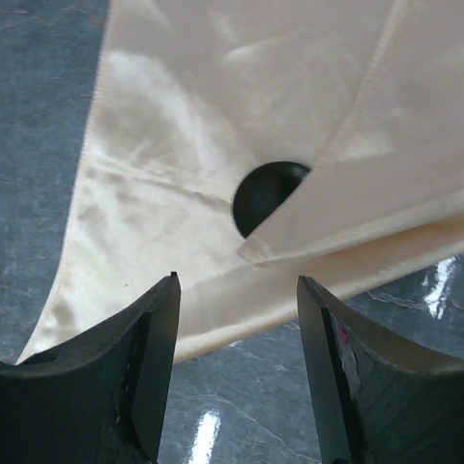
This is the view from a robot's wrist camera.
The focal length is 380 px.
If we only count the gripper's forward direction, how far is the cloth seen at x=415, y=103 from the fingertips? 9 cm
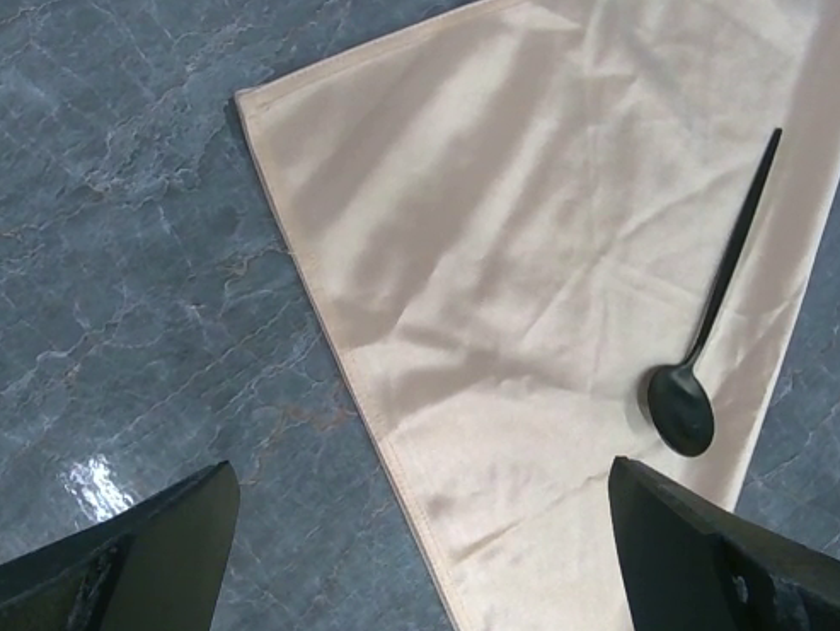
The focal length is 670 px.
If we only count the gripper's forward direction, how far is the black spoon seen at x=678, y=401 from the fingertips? 15 cm
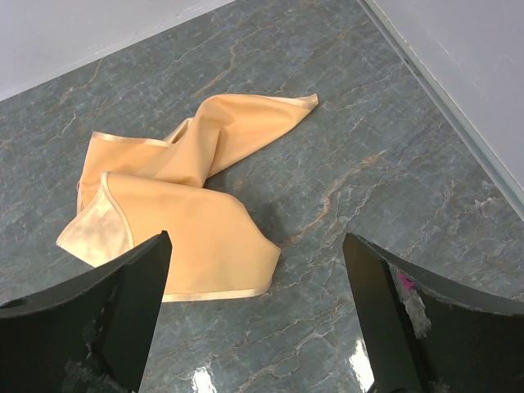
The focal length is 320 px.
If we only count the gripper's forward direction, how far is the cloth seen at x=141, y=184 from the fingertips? 15 cm
